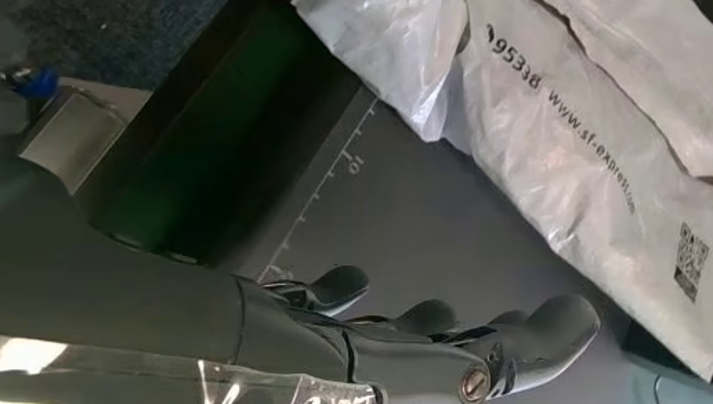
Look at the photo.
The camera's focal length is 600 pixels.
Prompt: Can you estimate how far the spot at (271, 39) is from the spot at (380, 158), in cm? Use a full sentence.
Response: distance from the spot at (380, 158) to the spot at (271, 39) is roughly 6 cm

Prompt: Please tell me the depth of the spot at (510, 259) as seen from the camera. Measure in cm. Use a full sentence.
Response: In camera coordinates, the spot at (510, 259) has a depth of 30 cm.

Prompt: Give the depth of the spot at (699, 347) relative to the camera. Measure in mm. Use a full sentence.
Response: The spot at (699, 347) is at a depth of 256 mm.

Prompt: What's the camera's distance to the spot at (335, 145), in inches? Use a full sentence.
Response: The spot at (335, 145) has a depth from the camera of 9 in.

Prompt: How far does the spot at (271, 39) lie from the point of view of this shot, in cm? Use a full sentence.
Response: From the lens, the spot at (271, 39) is about 24 cm away.

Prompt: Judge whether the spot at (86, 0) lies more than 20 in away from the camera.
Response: yes

